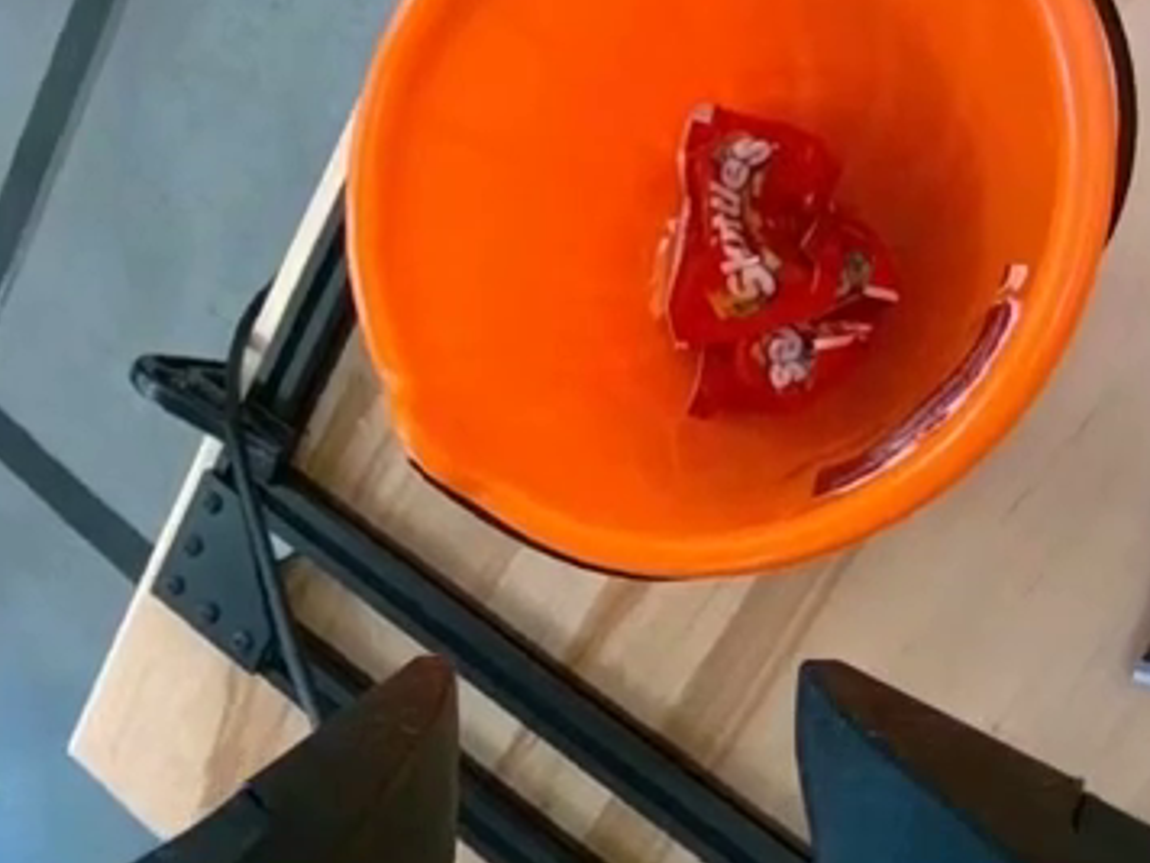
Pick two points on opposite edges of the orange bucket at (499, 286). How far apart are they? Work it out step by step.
Physical size ~ 16.4 cm
Opposite edges: (350, 253), (1099, 253)
Apparent size = 1099 - 350 = 749 px
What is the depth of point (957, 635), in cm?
33.6
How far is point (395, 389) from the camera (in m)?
0.25
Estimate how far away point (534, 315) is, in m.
0.30
